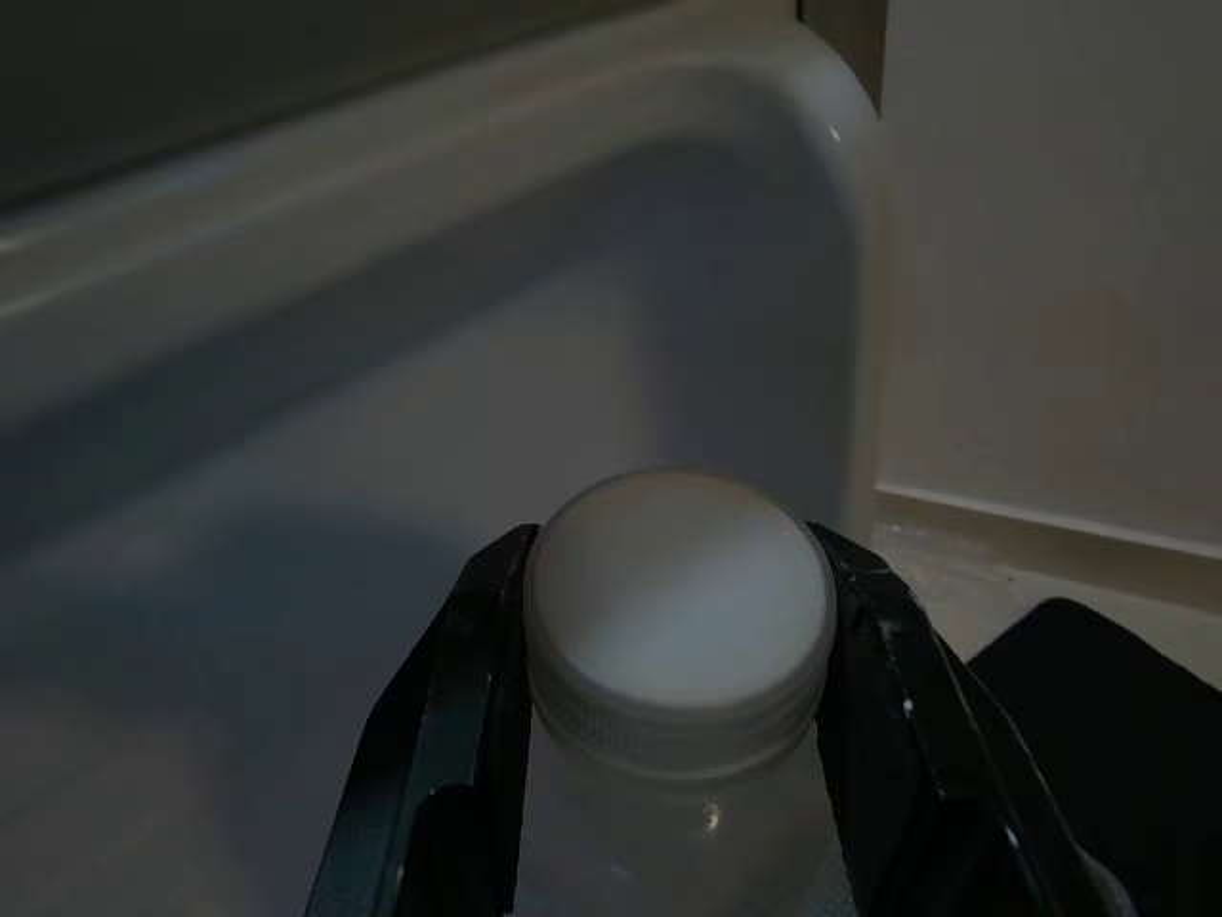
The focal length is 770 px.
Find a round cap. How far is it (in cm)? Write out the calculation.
Pixel: (680, 612)
Edges: (526, 623), (833, 623)
Apparent size = 833 - 526 = 307 px
True size ≈ 3.4 cm
Depth = focal length × true size / apparent size = 770 × 3.4 / 307 = 8.5 cm
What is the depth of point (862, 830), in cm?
7.6
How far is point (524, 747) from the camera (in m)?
0.083
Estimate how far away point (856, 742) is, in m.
0.079
